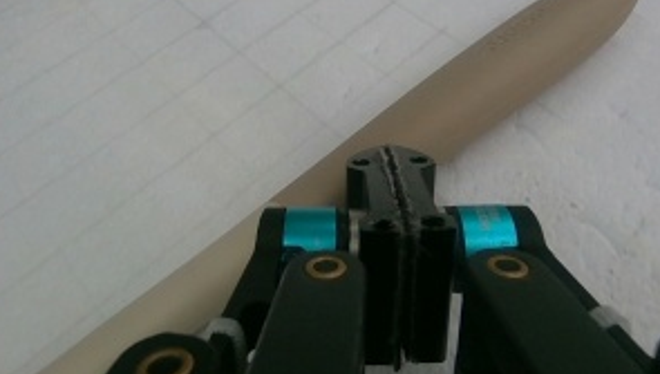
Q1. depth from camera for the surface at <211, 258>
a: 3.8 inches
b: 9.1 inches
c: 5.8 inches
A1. a: 3.8 inches

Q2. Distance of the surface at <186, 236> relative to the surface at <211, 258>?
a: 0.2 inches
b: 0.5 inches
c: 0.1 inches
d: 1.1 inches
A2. d: 1.1 inches

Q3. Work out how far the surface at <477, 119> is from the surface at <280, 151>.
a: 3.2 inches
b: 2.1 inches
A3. b: 2.1 inches

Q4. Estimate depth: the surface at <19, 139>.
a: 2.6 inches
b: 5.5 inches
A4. b: 5.5 inches

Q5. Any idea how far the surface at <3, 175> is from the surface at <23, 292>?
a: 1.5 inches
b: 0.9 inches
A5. a: 1.5 inches

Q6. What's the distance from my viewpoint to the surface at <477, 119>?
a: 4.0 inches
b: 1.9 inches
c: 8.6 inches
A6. a: 4.0 inches

